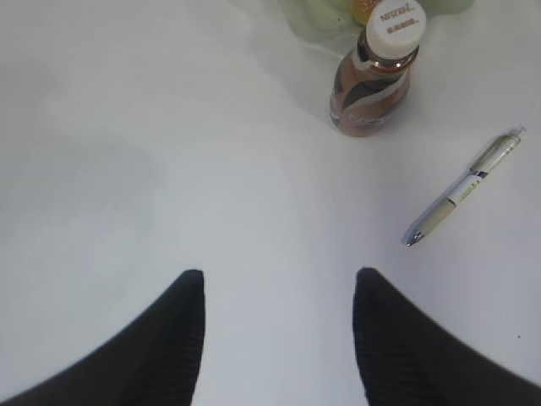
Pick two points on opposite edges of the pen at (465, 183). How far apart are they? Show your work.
Real size ≈ 15.1 cm
Endpoints: (407, 245), (521, 126)
Size in pixels = sqrt((521 - 407)^2 + (245 - 126)^2) = 165 px
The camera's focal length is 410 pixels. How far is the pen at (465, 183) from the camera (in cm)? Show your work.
Distance = focal length * real size / size in pixels = 410 * 15.1 / 165 = 37.5 cm
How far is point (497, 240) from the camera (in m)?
0.373
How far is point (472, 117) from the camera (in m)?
0.388
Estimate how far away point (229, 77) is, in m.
0.408
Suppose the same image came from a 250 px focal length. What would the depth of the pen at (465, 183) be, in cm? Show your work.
Distance = focal length * real size / size in pixels = 250 * 15.1 / 165 = 22.9 cm
